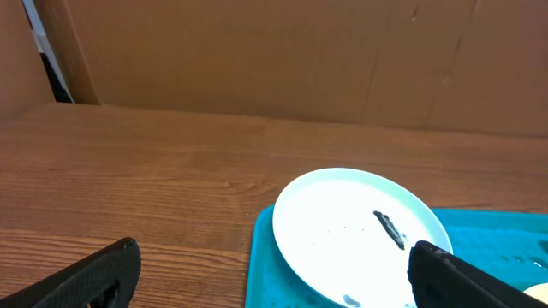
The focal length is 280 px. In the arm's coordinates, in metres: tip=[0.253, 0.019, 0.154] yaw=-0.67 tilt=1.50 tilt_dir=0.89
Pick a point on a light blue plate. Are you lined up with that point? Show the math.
Light blue plate: pixel (355, 231)
Going straight down, the gripper lands: below the image
Error right in the image: about 0.100 m
Error up in the image: about 0.160 m
Image right, in the arm's axes = (cos(yaw), sin(yaw)) = (cos(-0.67), sin(-0.67)) = (0.784, -0.621)
Image up, in the arm's axes = (-sin(yaw), cos(yaw)) = (0.621, 0.784)
Move = error right * image right + error up * image up = 0.100 * (0.784, -0.621) + 0.160 * (0.621, 0.784) = (0.178, 0.063) m
Target = tip + move = (0.253, 0.019) + (0.178, 0.063) = (0.431, 0.082) m
Distance to move = sqrt(0.178^2 + 0.063^2) = 0.189 m
Lined up (within 0.02 m)? 0.189 >= 0.02, so no
